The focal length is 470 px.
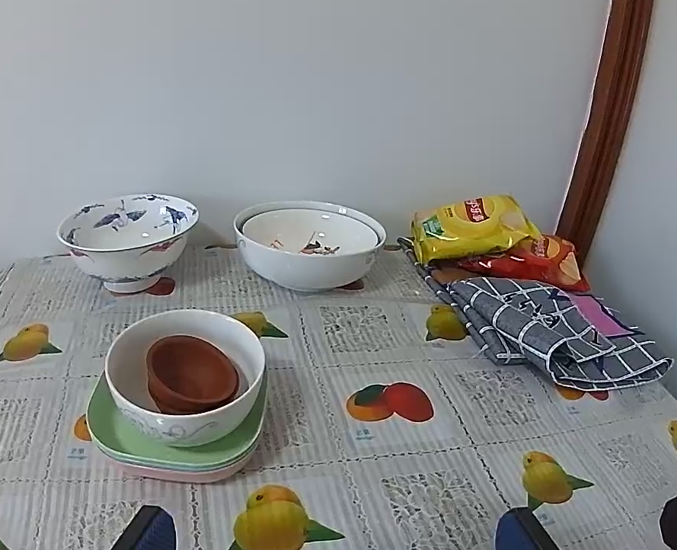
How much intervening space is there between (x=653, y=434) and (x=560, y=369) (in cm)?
14.6

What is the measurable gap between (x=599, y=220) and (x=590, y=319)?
1.086ft

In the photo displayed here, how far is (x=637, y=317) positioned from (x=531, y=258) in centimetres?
25.3

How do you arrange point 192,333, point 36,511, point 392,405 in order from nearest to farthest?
point 36,511 → point 192,333 → point 392,405

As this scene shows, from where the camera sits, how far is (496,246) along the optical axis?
64.5 centimetres

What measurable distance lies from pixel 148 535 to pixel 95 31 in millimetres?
647

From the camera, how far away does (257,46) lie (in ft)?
1.94

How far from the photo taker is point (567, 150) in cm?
78.9

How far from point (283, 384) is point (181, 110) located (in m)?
0.41

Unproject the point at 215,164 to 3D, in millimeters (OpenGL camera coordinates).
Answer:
(-173, 164, -647)

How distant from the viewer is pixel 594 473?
371 millimetres

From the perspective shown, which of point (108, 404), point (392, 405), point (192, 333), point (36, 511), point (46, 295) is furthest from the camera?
point (46, 295)

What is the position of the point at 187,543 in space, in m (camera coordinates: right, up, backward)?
(-0.104, -0.176, -0.266)

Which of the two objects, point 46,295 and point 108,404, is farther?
point 46,295

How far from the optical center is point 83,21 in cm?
50.0

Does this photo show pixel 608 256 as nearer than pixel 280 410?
No

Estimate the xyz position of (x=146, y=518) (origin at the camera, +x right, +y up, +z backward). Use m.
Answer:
(-0.048, -0.057, -0.097)

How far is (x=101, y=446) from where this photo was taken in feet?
0.94

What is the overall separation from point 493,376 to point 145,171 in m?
0.53

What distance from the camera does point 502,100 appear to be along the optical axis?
2.354ft

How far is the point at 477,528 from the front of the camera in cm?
30.5

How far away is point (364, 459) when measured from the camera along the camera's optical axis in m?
0.36

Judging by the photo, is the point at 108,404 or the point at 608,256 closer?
the point at 108,404
